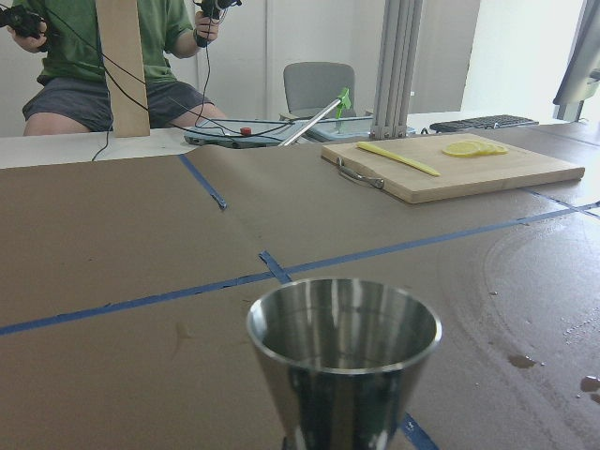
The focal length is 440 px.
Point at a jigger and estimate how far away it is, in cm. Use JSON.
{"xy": [344, 344], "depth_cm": 20.9}
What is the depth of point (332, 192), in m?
0.56
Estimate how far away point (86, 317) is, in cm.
30.7
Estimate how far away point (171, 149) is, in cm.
111.7
